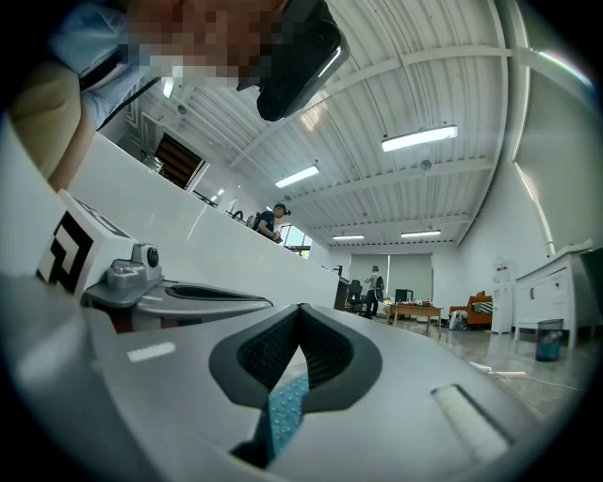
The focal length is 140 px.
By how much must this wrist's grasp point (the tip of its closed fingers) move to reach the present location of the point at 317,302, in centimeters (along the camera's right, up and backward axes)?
(11.6, -32.9, -67.9)

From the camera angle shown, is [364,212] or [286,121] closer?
[286,121]

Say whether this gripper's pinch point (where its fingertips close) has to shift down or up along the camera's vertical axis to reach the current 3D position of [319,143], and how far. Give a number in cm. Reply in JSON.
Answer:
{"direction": "up", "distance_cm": 178.7}

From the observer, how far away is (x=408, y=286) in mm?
4187

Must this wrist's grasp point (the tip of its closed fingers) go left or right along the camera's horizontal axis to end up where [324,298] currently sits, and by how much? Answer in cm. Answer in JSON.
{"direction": "right", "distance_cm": 17.1}

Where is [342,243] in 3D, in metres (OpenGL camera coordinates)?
(1.738, -0.264, -5.510)

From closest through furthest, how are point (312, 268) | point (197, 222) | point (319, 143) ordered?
1. point (197, 222)
2. point (312, 268)
3. point (319, 143)

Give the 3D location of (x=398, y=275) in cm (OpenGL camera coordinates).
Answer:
(361.3, -140.5, -451.6)

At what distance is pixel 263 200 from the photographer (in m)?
4.634

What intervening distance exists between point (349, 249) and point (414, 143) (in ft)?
14.453

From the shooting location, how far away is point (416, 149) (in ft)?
6.023

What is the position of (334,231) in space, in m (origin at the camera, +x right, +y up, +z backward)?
(1.340, 0.202, -5.156)

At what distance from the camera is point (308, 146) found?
2.512 m

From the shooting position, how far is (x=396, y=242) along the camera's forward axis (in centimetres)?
482.1

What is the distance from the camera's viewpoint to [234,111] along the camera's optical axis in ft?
6.799

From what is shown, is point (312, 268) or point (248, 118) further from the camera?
point (248, 118)

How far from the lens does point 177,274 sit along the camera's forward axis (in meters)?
0.326

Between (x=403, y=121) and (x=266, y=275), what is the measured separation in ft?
9.068

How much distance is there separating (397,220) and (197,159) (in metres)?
6.173

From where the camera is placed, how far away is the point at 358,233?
4.902 metres

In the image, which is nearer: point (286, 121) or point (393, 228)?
point (286, 121)

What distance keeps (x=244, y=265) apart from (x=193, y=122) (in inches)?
163.31

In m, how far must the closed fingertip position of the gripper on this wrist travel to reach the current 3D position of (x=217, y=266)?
0.398

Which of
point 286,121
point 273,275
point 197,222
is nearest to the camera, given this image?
point 197,222

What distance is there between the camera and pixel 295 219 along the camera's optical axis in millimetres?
5138

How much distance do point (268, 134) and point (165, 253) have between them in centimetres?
286.7

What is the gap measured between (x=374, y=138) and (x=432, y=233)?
3.226m
